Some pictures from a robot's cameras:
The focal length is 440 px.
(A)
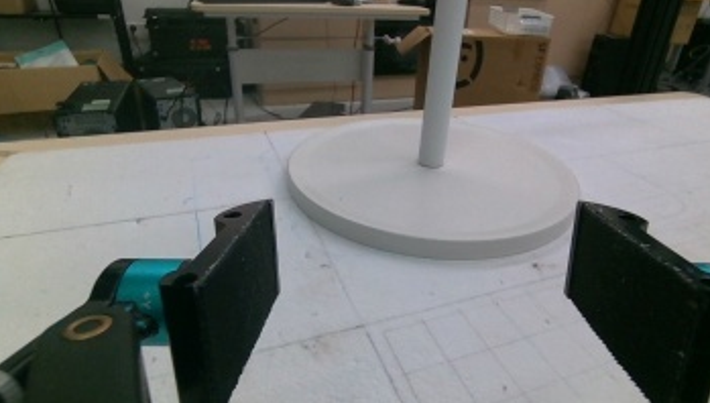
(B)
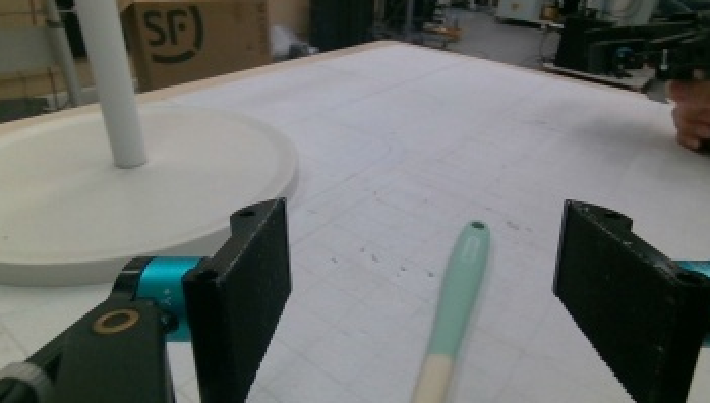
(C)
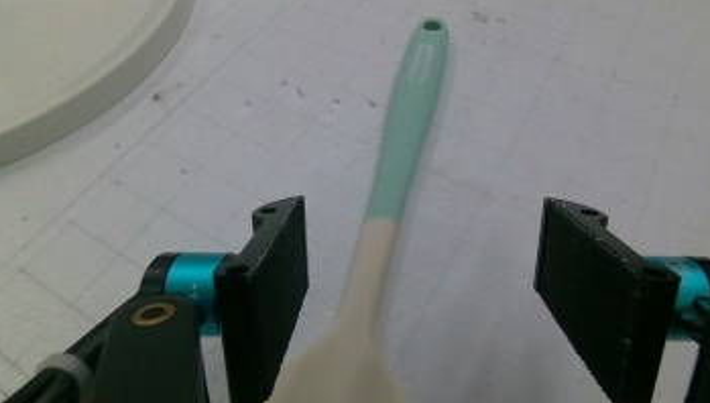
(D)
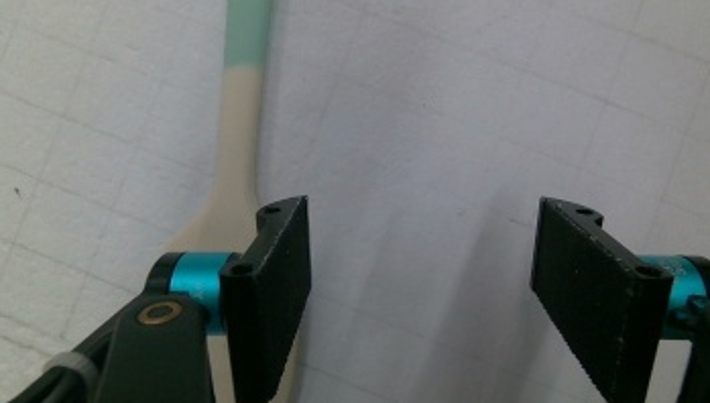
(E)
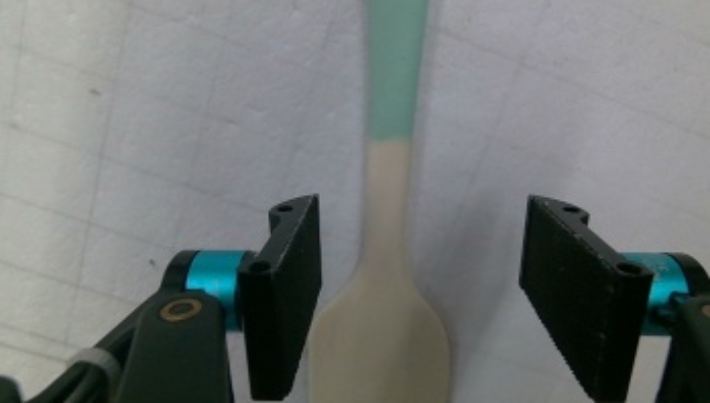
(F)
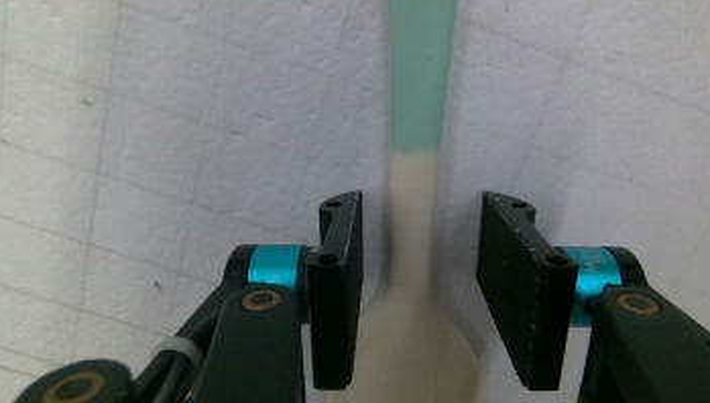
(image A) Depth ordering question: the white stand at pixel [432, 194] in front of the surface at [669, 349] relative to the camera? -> No
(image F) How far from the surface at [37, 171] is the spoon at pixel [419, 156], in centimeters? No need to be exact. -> I get 9cm.
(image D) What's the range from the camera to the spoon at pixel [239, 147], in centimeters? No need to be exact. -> About 13cm from the camera.
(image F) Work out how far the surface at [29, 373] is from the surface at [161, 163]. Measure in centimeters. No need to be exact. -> About 8cm apart.
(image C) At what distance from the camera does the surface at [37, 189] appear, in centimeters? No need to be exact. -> Approximately 17cm.
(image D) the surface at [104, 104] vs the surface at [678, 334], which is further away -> The surface at [104, 104].
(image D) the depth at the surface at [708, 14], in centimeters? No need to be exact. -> Roughly 12cm from the viewpoint.
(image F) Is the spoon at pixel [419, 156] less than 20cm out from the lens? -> Yes
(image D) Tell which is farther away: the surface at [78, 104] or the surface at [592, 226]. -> Looks like the surface at [78, 104].
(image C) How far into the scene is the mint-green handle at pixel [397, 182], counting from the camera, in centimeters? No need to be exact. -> 15cm or so.
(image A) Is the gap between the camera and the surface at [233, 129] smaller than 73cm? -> Yes
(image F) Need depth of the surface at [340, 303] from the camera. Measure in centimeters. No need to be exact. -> Its depth is about 7cm.
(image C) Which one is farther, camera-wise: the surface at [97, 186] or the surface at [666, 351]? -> The surface at [97, 186] lies farther out.
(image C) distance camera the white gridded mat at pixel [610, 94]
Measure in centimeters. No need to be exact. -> Looks like 17cm.
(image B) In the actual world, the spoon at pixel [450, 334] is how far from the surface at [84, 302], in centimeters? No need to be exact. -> Looks like 16cm.
